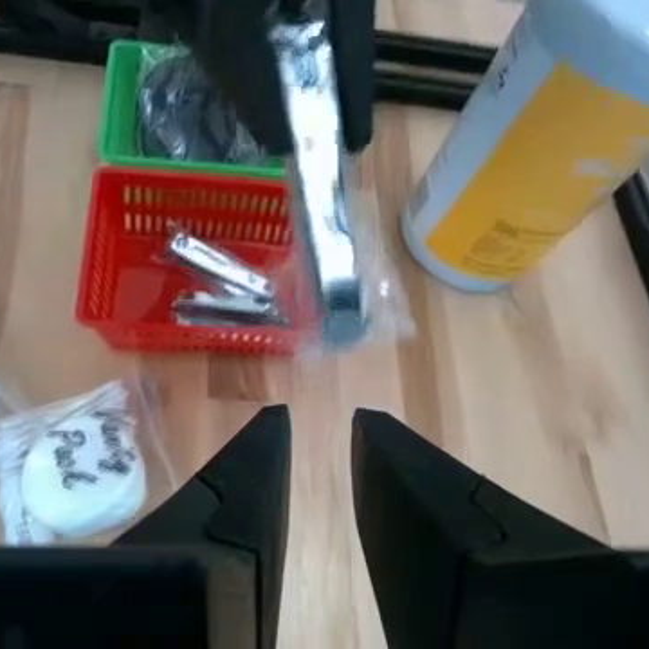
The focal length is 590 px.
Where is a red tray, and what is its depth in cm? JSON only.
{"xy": [202, 271], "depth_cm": 40.2}
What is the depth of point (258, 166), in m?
0.404
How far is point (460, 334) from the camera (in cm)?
42.9
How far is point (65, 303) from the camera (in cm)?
38.6
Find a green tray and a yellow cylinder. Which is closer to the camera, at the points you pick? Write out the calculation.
Green tray: at (128, 109), depth ≈ 41.8 cm
Yellow cylinder: at (552, 146), depth ≈ 32.2 cm
Comparison: 32.2 < 41.8
Closer to the camera: yellow cylinder
